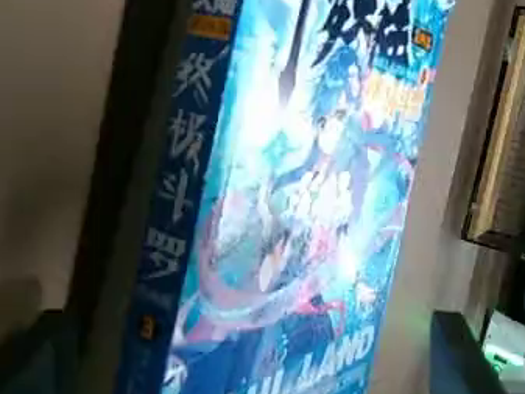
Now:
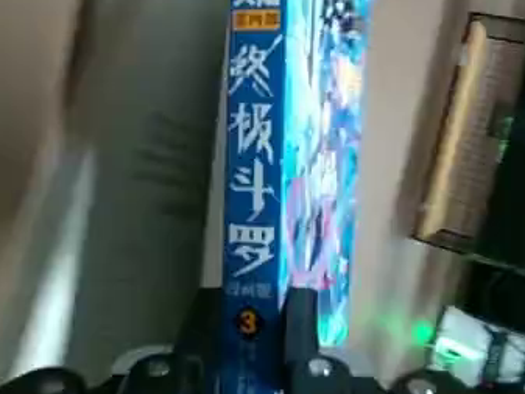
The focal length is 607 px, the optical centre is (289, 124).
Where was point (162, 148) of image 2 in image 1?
hidden
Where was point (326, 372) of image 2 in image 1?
on the gripper
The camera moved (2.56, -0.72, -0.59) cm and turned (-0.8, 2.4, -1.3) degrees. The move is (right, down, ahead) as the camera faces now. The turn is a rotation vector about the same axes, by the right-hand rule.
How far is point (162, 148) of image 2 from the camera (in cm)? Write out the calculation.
Same point in image 1: hidden, so can't triangulate
Estimated depth ≈ 20.8 cm
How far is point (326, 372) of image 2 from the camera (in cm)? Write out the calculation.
Same point in image 1: it moves with the camera, so can't triangulate
Estimated depth ≈ 10.6 cm
